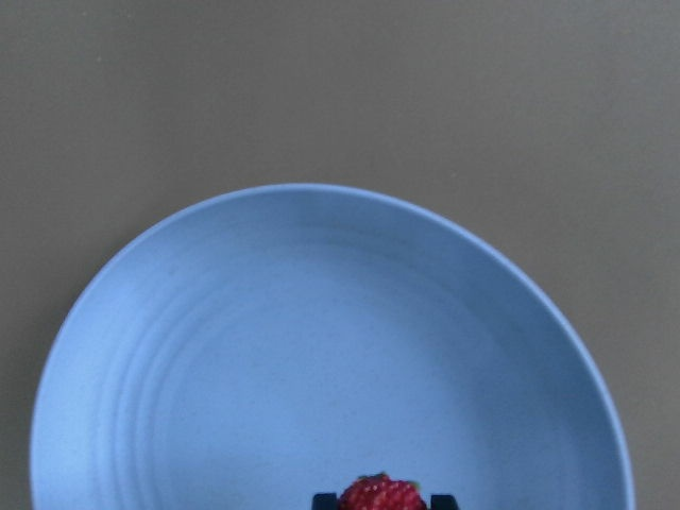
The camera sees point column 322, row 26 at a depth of 20.7 cm.
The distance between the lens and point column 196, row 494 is 21.5 cm.
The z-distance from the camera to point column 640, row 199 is 18.4 cm.
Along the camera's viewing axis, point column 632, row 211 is 18.5 cm out.
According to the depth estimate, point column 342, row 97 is 20.6 cm from the camera.
